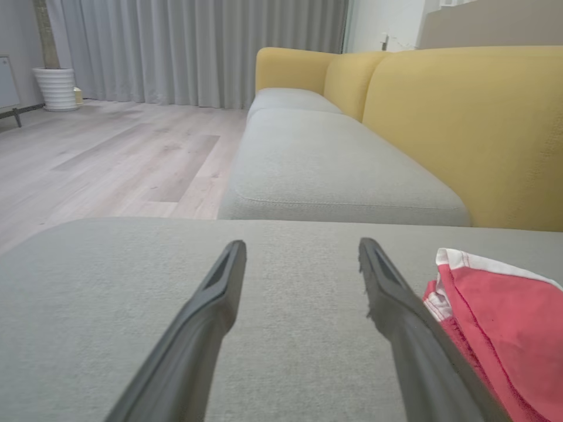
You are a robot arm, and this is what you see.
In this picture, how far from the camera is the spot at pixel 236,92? About 360.5 cm
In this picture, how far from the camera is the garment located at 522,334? About 17.9 cm
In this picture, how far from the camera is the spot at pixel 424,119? About 90.7 cm
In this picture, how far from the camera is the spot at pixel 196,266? About 31.4 cm
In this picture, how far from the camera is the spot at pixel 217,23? About 327.0 cm
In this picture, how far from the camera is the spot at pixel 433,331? About 6.5 cm
